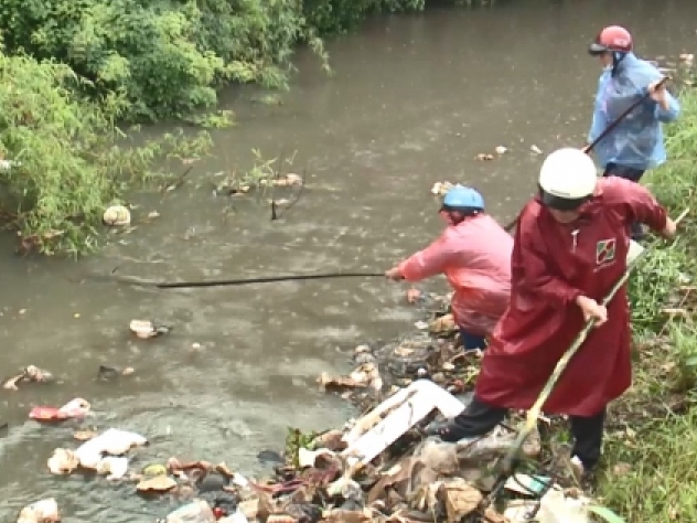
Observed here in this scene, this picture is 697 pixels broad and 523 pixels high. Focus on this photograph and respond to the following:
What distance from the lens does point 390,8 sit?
1613 centimetres

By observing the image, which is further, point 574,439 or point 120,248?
point 120,248

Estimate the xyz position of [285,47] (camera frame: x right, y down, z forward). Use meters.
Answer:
(-0.72, -2.44, 12.23)

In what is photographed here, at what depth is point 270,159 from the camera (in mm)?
9045

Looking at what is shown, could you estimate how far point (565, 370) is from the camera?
383cm

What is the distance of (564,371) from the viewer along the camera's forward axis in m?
3.83

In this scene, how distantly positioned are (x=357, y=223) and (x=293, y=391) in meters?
2.43

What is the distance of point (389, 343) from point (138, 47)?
4952 mm

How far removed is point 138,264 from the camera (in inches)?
269

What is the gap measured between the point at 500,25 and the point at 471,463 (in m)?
12.9

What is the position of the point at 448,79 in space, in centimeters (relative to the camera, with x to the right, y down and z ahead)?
(115, -209, 1237)

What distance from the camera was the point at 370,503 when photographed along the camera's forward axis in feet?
13.5

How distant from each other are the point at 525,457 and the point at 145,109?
639cm

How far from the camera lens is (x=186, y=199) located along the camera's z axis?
8032mm

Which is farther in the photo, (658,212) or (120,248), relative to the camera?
(120,248)

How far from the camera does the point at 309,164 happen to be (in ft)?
29.4

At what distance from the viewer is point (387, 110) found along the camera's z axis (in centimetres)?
1085

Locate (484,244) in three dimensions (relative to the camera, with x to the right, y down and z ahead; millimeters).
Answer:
(619, -79, 4913)

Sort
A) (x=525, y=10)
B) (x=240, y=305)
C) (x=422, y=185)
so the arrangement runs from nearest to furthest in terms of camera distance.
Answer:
(x=240, y=305) → (x=422, y=185) → (x=525, y=10)

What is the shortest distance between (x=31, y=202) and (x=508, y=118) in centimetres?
511

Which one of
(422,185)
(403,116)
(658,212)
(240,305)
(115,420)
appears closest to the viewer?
(658,212)

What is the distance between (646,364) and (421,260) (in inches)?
42.5
